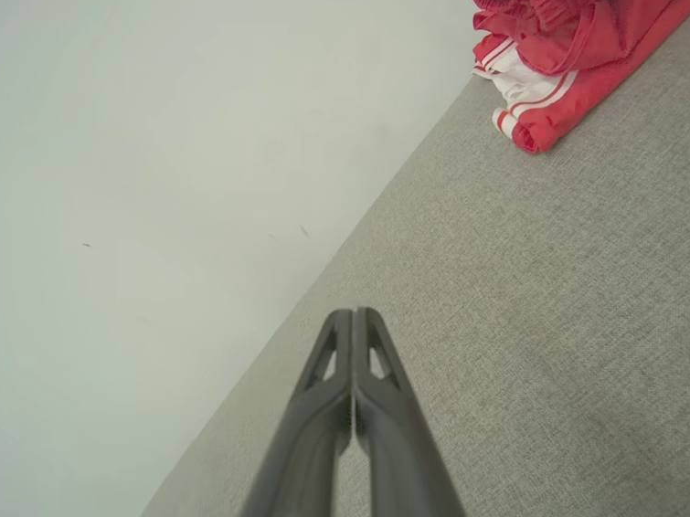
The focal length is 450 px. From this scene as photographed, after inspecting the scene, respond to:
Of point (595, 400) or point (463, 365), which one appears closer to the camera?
point (595, 400)

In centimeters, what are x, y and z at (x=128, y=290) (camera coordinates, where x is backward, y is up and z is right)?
(-68.7, -4.8, -32.6)

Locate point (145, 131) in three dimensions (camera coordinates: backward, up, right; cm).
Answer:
(-60.9, 16.2, -25.7)

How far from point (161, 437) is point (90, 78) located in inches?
23.02

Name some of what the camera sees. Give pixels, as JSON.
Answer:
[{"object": "garment", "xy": [570, 28]}]

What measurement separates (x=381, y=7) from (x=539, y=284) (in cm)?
48.2

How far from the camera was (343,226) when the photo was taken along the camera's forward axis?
2.210ft

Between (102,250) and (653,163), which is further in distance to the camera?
(102,250)

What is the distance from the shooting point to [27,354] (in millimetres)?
717

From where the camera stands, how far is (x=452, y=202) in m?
0.34

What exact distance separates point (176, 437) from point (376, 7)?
0.75 meters

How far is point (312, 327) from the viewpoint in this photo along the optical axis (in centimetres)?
42.6

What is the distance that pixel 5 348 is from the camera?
0.71 metres

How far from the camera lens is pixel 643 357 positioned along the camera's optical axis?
0.15 meters

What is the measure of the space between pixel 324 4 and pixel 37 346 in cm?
65.7

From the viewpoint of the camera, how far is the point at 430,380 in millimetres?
243

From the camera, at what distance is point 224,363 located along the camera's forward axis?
748mm

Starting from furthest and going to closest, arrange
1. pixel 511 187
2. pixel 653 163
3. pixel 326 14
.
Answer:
pixel 326 14 → pixel 511 187 → pixel 653 163
